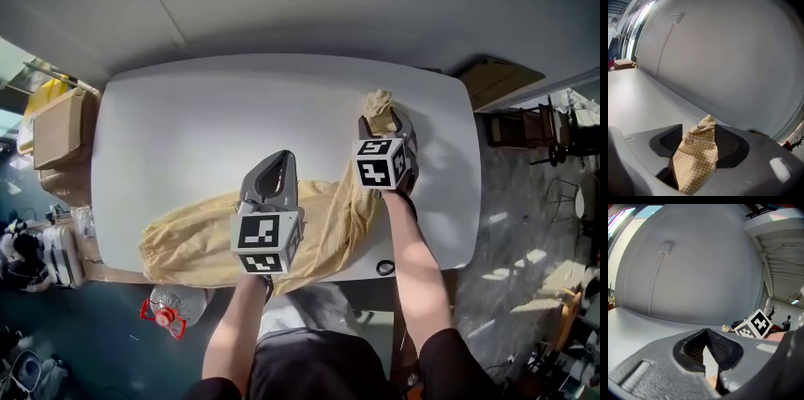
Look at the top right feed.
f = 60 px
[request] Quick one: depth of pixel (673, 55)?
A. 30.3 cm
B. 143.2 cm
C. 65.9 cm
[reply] A
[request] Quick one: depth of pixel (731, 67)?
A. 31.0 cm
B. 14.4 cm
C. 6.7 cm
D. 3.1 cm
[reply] A
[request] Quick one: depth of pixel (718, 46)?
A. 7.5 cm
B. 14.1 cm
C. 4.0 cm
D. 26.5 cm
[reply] D
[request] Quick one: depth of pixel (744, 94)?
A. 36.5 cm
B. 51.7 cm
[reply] A
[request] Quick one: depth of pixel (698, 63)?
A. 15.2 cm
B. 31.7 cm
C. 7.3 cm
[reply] B
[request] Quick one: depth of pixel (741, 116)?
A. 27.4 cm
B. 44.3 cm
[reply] B
